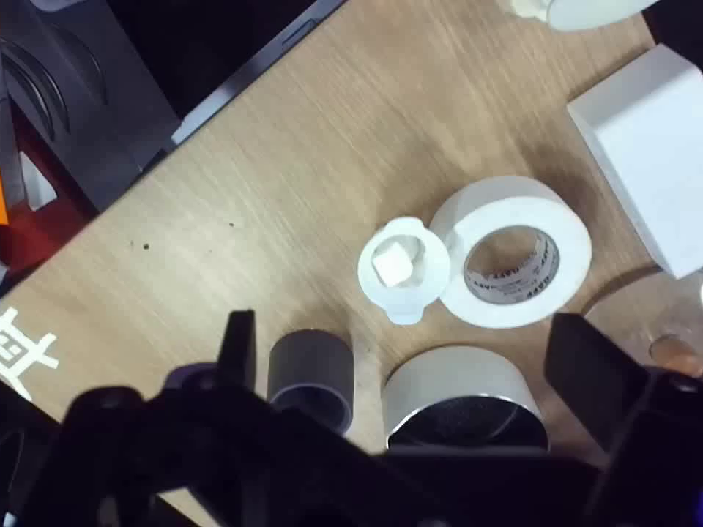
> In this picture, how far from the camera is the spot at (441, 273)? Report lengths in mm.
473 mm
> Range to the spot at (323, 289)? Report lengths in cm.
56.8 cm
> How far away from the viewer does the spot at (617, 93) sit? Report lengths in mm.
434 mm
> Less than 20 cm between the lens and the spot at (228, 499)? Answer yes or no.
Yes
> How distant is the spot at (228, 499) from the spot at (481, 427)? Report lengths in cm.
55.0 cm
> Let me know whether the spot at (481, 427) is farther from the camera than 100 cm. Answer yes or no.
No
